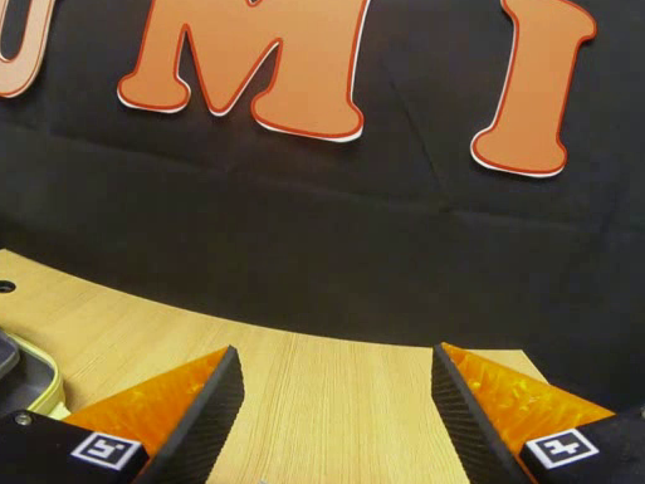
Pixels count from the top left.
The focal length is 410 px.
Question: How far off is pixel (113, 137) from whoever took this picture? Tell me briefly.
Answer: In this image, the depth of pixel (113, 137) is roughly 53.1 cm.

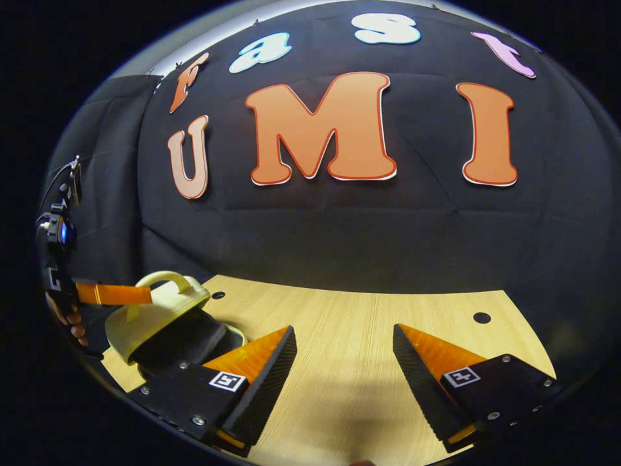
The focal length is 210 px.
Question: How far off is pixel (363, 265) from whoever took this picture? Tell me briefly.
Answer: In this image, the depth of pixel (363, 265) is roughly 54.3 cm.

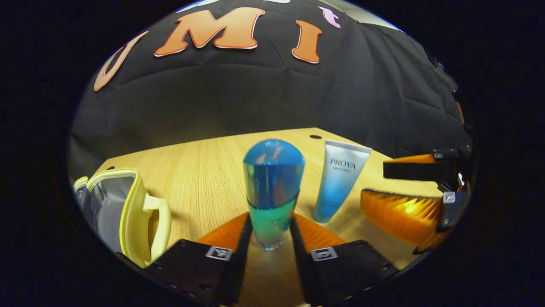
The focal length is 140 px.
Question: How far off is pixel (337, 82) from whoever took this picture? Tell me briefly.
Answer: In this image, the depth of pixel (337, 82) is roughly 48.8 cm.

